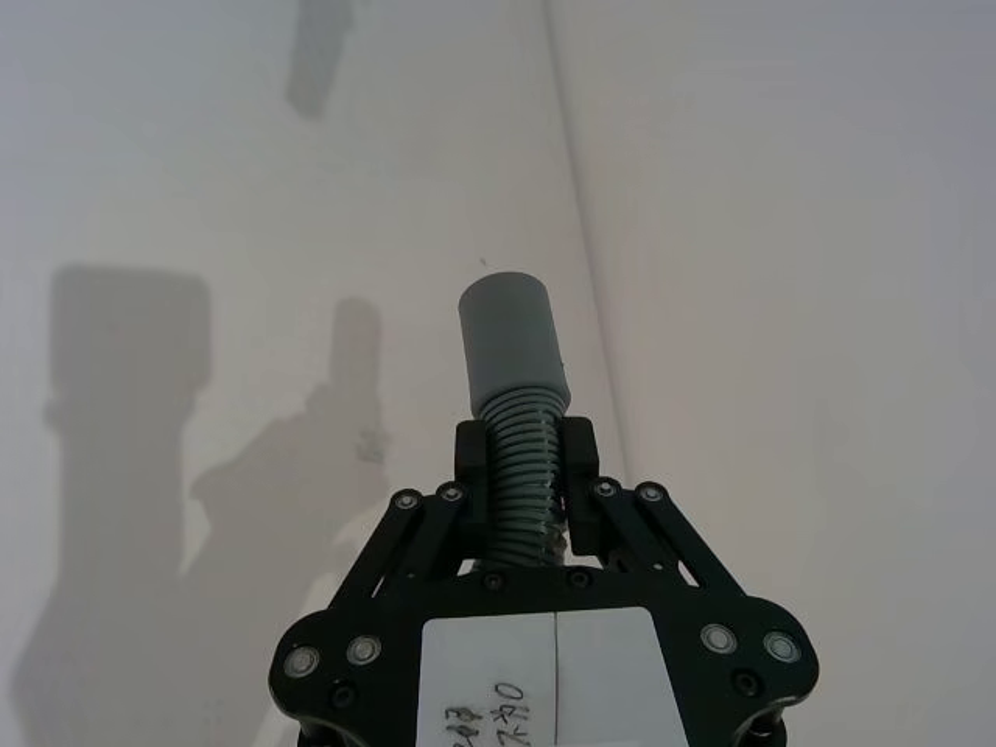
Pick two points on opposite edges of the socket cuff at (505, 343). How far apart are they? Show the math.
Real size ≈ 2.6 cm
Edges: (465, 349), (556, 337)
Apparent size = √((556 - 465)² + (349 - 337)²) = 92 px
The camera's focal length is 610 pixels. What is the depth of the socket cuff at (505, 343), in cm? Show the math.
Depth = focal length × real size / apparent size = 610 × 2.6 / 92 = 17.2 cm
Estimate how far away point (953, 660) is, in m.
0.391
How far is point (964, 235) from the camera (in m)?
0.394
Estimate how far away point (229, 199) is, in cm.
27.9
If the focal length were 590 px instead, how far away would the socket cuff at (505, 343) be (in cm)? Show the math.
Depth = focal length × real size / apparent size = 590 × 2.6 / 92 = 16.7 cm
